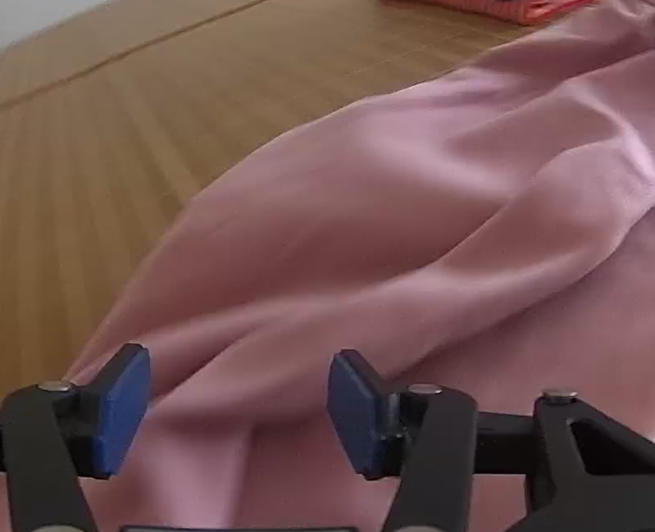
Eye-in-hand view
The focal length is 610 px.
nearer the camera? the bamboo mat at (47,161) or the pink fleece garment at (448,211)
the pink fleece garment

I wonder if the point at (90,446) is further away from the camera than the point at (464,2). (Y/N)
N

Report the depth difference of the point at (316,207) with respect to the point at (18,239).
about -13.6 cm

